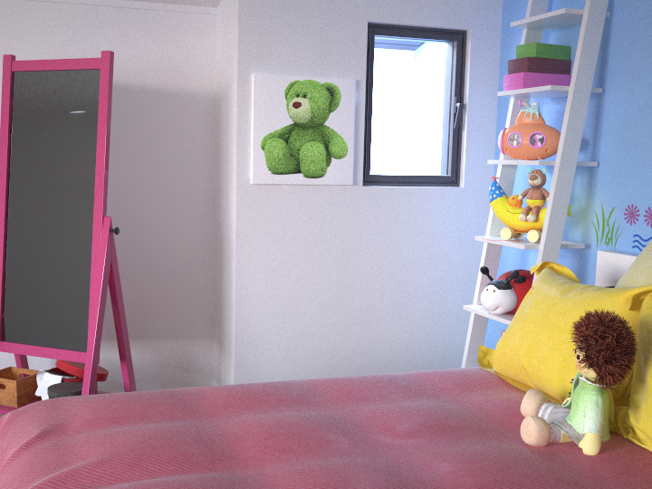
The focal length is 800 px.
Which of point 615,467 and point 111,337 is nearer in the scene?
point 615,467

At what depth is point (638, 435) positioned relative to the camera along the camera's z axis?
185cm

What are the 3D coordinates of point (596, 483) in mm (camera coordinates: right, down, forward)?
(556, 492, 1668)

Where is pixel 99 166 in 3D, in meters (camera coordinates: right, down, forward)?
(-0.82, -0.28, 2.88)

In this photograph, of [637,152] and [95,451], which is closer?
[95,451]

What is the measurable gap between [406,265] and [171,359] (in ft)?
3.75

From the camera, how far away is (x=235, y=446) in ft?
5.90

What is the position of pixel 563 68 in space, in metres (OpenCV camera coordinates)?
(0.92, -0.68, 3.17)

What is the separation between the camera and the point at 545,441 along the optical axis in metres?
1.85

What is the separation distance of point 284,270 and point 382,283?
462mm

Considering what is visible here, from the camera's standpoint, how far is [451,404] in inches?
85.6

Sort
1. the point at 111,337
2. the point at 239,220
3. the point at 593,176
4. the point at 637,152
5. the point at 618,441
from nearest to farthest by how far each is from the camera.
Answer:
the point at 618,441
the point at 637,152
the point at 593,176
the point at 239,220
the point at 111,337

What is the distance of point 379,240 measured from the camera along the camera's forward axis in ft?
11.6

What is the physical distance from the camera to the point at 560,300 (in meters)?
2.26

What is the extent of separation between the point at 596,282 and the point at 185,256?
174cm

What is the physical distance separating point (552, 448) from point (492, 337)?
6.19ft

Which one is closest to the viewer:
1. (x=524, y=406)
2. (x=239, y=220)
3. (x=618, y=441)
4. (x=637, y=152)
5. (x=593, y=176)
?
(x=618, y=441)

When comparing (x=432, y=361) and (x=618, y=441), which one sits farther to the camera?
(x=432, y=361)

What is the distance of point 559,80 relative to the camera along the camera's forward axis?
10.4ft

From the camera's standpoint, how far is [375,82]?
3.50 meters

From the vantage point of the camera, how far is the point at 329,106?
336cm

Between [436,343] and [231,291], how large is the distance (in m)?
0.99

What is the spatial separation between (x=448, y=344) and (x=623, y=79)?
1.40 meters
